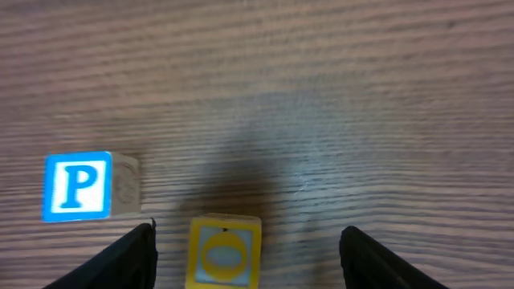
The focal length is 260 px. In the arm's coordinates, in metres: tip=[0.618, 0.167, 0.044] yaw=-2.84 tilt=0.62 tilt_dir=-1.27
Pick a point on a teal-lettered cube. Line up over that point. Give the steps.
Teal-lettered cube: at (91, 177)
Where the gripper would land: (254, 234)
Offset right in the picture ≈ -0.072 m
Offset up in the picture ≈ 0.022 m
Picture right, in the arm's axes = (cos(yaw), sin(yaw)) = (cos(-2.84), sin(-2.84)) = (-0.955, -0.297)
Picture up, in the arm's axes = (-sin(yaw), cos(yaw)) = (0.297, -0.955)
Move = offset right × picture right + offset up × picture up = -0.072 × (-0.955, -0.297) + 0.022 × (0.297, -0.955) = (0.075, 0.000) m
Target = tip + move = (0.618, 0.167) + (0.075, 0.000) = (0.693, 0.167) m
Distance to move = √(0.075² + 0.000²) = 0.075 m
Lined up before the move (within 0.02 m)? 0.075 ≥ 0.02, so no
